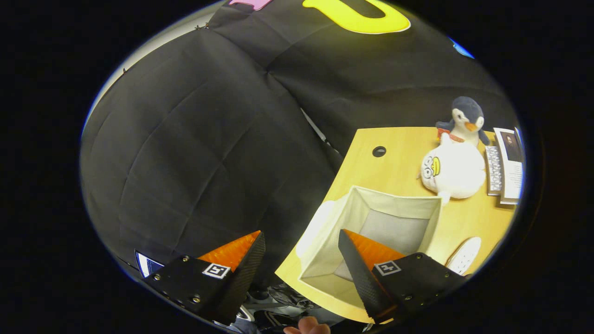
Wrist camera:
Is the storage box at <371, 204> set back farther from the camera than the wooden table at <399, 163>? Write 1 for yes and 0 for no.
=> 0
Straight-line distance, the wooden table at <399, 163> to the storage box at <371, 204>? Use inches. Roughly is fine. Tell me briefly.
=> They're about 9 in apart.
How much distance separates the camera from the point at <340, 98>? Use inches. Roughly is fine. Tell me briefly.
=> About 25 in.
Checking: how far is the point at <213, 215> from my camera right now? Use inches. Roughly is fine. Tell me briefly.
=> It's roughly 25 in from the lens.
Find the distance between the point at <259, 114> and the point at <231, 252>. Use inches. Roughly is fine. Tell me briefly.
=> Best guess: 31 in.
